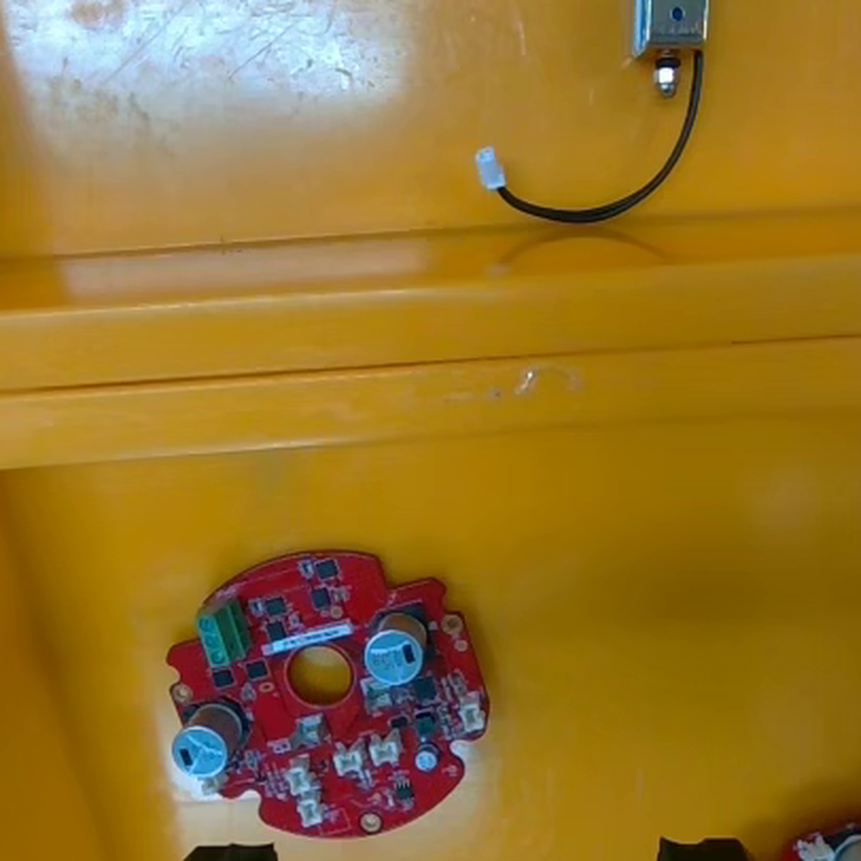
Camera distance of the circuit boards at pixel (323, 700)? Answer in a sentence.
In camera coordinates, the circuit boards at pixel (323, 700) has a depth of 0.252 meters.
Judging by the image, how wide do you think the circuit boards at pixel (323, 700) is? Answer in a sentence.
In reality, the circuit boards at pixel (323, 700) is 0.093 meters wide.
